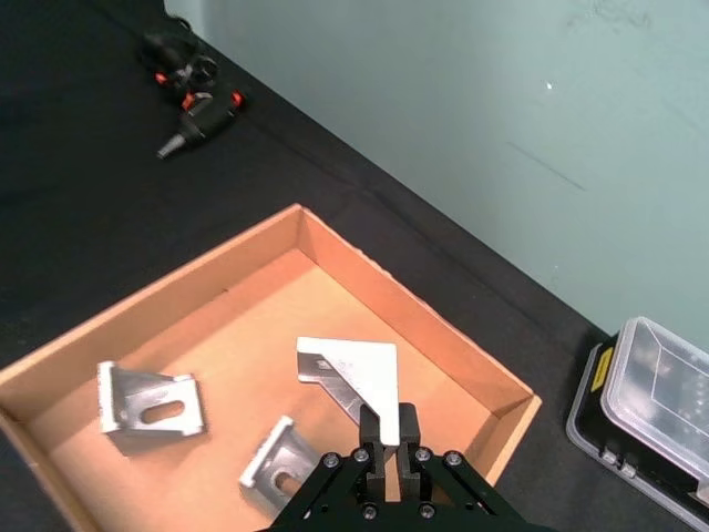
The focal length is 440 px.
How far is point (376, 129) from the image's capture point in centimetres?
75.9

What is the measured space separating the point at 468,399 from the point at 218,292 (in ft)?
0.586

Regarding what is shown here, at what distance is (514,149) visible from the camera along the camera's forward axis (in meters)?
0.607

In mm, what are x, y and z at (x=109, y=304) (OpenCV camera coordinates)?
(-153, 23, 271)

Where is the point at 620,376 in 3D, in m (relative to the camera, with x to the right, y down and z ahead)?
(0.162, 0.066, 0.262)

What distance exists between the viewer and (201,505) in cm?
21.2

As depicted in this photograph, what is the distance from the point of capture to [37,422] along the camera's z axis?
220mm

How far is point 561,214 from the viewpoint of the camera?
1.996 feet

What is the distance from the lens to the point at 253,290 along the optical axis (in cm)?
29.9

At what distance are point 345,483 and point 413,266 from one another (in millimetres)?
240

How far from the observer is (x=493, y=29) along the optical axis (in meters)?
0.547

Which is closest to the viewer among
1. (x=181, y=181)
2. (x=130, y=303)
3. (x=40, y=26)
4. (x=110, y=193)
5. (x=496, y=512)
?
(x=496, y=512)

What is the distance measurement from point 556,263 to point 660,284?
13.4 centimetres

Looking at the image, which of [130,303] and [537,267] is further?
[537,267]

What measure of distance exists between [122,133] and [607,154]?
533mm

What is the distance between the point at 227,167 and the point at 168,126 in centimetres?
7.2

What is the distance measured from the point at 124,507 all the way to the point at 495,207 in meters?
0.610

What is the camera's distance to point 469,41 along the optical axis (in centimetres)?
57.5

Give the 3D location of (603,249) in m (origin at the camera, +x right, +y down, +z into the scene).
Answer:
(0.342, -0.023, 0.594)

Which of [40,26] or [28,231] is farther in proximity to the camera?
[40,26]

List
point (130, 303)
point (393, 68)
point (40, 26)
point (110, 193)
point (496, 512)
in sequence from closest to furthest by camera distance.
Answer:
1. point (496, 512)
2. point (130, 303)
3. point (110, 193)
4. point (40, 26)
5. point (393, 68)

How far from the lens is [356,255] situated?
0.966ft

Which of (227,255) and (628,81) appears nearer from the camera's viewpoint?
(227,255)
